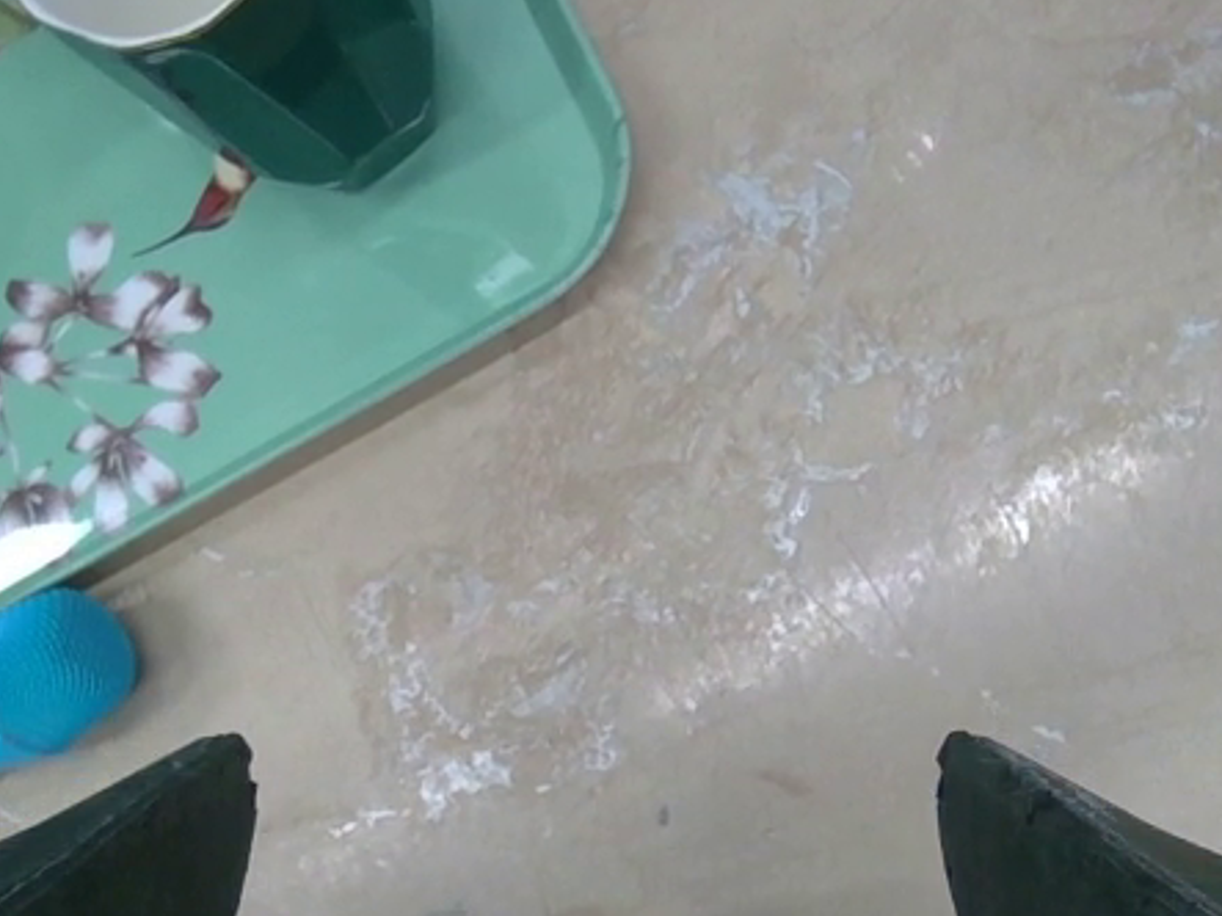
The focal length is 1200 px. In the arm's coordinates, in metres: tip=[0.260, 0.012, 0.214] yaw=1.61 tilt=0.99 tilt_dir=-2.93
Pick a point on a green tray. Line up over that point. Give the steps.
Green tray: at (456, 244)
Where the gripper would land: (768, 813)
Gap right in the image: about -0.088 m
Gap up in the image: about 0.172 m
Image right, in the arm's axes = (cos(yaw), sin(yaw)) = (cos(1.61), sin(1.61)) = (-0.039, 0.999)
Image up, in the arm's axes = (-sin(yaw), cos(yaw)) = (-0.999, -0.039)
Move = gap right * image right + gap up * image up = -0.088 * (-0.039, 0.999) + 0.172 * (-0.999, -0.039) = (-0.168, -0.095) m
Goal = tip + move = (0.260, 0.012) + (-0.168, -0.095) = (0.092, -0.083) m
Distance to move = sqrt((-0.168)^2 + (-0.095)^2) = 0.193 m
Lined up to begin with (within 0.02 m)? 0.193 >= 0.02, so no
